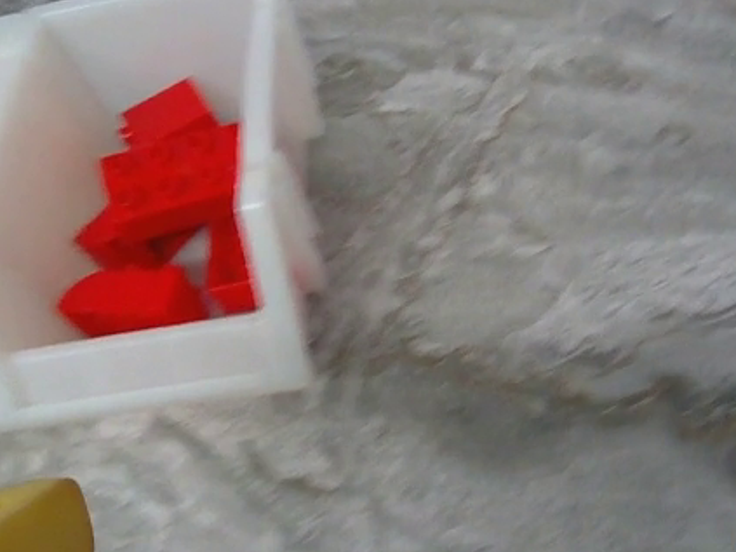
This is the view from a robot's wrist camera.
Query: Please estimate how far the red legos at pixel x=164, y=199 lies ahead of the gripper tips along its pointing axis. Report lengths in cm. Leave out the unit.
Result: 17.9
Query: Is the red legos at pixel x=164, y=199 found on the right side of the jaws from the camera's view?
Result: no
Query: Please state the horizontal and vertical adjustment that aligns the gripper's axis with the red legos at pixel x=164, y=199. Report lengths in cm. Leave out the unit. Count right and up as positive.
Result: (-9.9, -2.2)
